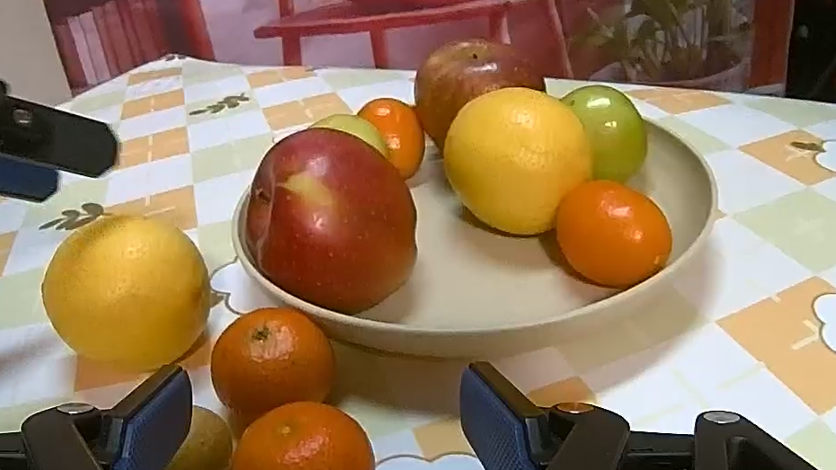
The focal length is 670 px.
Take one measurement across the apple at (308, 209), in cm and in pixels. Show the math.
Physical span ≈ 6.4 cm
Opposite edges: (251, 187), (415, 252)
Apparent span = √((415 - 251)² + (252 - 187)²) = 176 px
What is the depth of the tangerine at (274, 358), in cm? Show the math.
Physical span ≈ 3.8 cm
Opposite edges: (211, 374), (330, 345)
Apparent span = √((330 - 211)² + (374 - 345)²) = 122 px
Depth = focal length · physical span / apparent span = 670 · 3.8 / 122 = 20.9 cm
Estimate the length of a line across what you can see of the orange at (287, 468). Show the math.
Physical span ≈ 3.7 cm
Opposite edges: (231, 468), (374, 468)
Apparent span = 374 - 231 = 143 px
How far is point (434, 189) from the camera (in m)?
0.313
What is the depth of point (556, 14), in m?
0.954
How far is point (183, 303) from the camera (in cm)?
22.1
